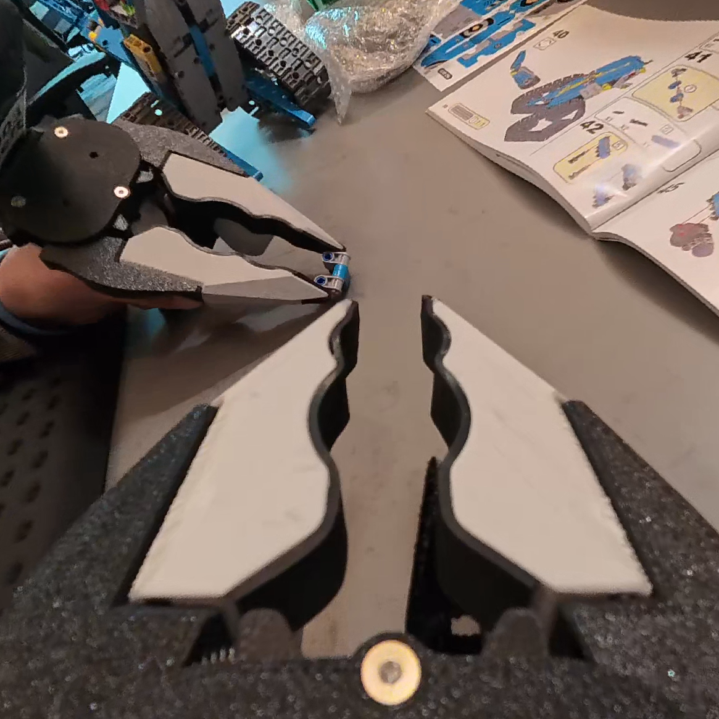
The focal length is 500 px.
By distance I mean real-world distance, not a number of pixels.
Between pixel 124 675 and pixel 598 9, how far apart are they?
1.385ft

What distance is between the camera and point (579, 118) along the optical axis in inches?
9.83

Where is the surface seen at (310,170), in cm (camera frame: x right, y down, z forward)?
(-3.5, -14.6, 38.4)

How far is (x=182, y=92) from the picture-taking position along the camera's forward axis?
372 millimetres

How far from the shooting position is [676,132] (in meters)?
0.219

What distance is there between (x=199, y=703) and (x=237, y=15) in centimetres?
47.4

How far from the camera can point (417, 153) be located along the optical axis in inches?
13.03

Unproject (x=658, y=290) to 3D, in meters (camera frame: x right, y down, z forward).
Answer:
(0.124, -0.028, 0.195)

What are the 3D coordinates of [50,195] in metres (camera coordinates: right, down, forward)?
(-0.145, -0.078, 0.248)

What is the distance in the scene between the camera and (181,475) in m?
0.082

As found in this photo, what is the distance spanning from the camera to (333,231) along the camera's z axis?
12.75 inches

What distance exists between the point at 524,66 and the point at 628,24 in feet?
0.210

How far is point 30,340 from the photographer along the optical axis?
13.14 inches

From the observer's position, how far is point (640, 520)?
0.226ft

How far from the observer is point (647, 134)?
0.224m
